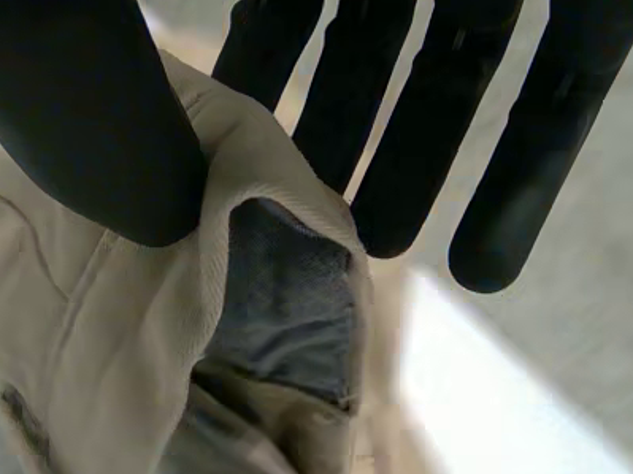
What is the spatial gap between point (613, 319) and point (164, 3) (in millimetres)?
686

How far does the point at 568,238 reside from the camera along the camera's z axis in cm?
69.2

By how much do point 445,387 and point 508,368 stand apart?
164 millimetres

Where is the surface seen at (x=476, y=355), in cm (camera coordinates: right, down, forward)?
(15.0, 11.2, 58.8)

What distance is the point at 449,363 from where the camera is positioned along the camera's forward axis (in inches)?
20.74

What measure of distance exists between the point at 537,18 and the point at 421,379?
1.394 feet

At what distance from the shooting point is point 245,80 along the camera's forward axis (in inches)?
5.39

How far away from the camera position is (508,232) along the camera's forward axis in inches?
4.74

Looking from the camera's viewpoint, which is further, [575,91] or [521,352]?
[521,352]

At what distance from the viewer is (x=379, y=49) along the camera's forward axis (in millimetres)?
133

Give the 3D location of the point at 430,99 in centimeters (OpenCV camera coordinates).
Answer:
(2.3, -2.8, 13.0)

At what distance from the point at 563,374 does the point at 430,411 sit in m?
0.341

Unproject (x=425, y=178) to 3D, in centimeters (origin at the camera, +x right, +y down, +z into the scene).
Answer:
(2.3, -1.2, 13.2)

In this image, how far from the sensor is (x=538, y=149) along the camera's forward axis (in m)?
0.119

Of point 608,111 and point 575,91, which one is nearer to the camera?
point 575,91

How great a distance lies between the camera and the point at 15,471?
0.671 feet

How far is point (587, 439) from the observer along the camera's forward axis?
1.997 feet

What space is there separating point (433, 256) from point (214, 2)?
43.2 cm

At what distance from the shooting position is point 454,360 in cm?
54.2

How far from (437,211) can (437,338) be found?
0.739 ft

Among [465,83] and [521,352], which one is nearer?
[465,83]
